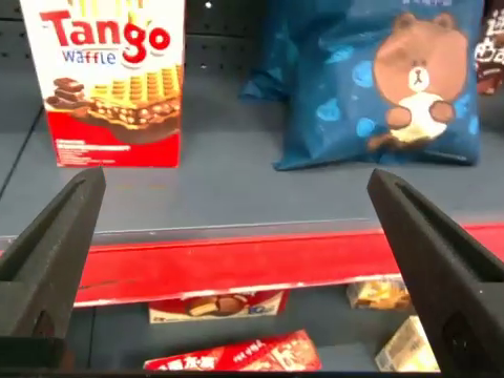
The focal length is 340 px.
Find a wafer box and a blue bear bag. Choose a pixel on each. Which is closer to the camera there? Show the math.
Wafer box: pixel (107, 79), depth: about 23.1 cm
Blue bear bag: pixel (384, 84), depth: about 26.3 cm
Comparison: 23.1 < 26.3
Closer: wafer box
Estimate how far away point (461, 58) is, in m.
0.266
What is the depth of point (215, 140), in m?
0.323
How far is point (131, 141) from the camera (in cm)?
26.1
